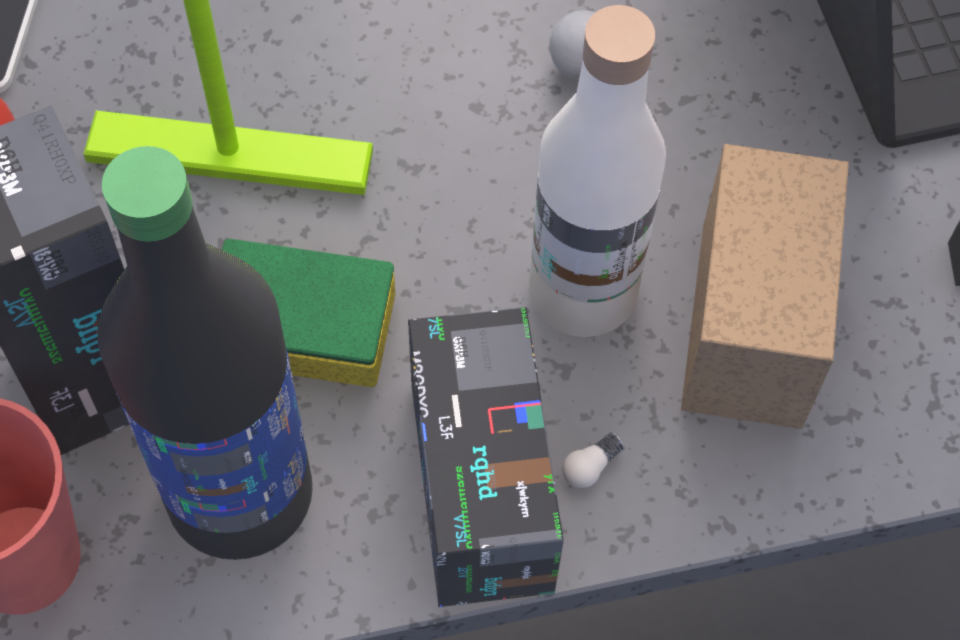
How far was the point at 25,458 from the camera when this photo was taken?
82.0 centimetres

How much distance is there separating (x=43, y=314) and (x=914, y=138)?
0.501m

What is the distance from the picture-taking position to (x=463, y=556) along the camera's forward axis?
0.784 m

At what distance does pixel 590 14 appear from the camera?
38.20 inches

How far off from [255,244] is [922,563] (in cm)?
105.4

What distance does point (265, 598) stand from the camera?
849 millimetres

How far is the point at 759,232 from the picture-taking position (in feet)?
2.795

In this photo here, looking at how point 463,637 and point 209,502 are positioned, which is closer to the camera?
point 209,502

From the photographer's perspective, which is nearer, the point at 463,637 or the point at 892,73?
the point at 892,73

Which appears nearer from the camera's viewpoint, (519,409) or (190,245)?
(190,245)

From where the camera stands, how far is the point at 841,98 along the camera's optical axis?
3.253 feet

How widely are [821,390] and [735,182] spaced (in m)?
0.126

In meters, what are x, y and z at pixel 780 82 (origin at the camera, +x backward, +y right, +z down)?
(-0.996, 0.176, -0.139)

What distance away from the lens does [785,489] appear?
2.886ft

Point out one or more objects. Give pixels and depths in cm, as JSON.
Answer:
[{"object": "bottle", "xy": [598, 183], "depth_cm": 78.7}, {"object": "sponge", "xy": [327, 308], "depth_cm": 88.6}]

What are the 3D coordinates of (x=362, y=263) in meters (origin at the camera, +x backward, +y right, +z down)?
(-0.898, -0.062, -0.030)

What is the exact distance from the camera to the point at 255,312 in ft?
2.274

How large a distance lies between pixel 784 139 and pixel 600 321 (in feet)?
0.557
